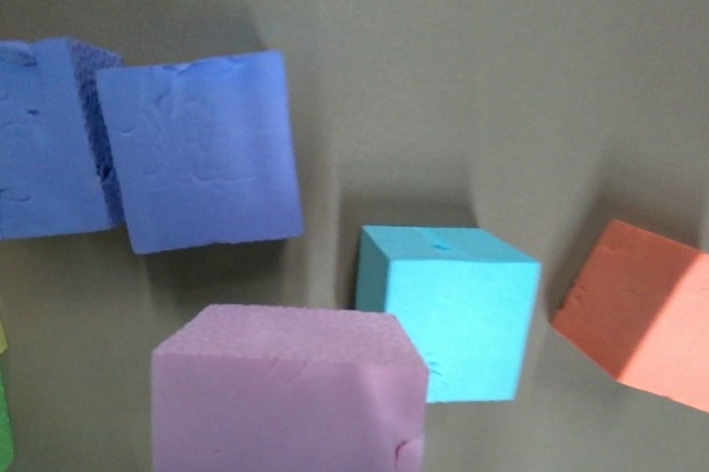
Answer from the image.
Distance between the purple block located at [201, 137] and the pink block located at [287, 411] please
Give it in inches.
3.8 inches

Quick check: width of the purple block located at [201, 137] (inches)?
2.2 inches

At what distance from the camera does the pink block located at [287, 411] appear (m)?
0.111 metres

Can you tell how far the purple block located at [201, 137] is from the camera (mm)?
162 millimetres

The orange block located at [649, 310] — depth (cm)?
21.0 centimetres

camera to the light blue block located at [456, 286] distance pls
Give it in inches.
7.5 inches

